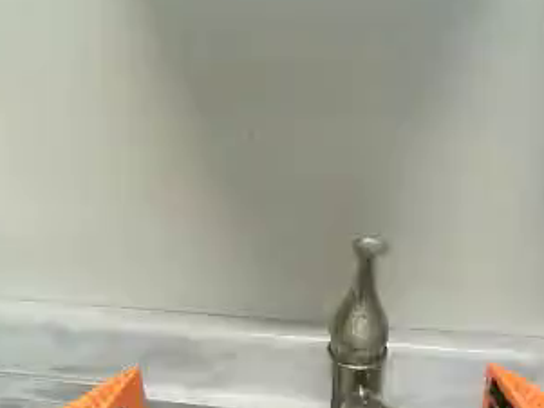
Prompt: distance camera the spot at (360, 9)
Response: about 33.2 cm

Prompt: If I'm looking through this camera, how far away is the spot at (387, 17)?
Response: about 32.9 cm

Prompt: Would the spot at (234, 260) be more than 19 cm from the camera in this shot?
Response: yes

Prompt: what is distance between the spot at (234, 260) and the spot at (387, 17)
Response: about 25.5 cm

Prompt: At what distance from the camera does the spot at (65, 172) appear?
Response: about 44.5 cm

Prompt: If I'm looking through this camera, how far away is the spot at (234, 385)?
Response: about 48.3 cm

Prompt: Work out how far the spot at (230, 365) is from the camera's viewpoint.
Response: about 47.4 cm

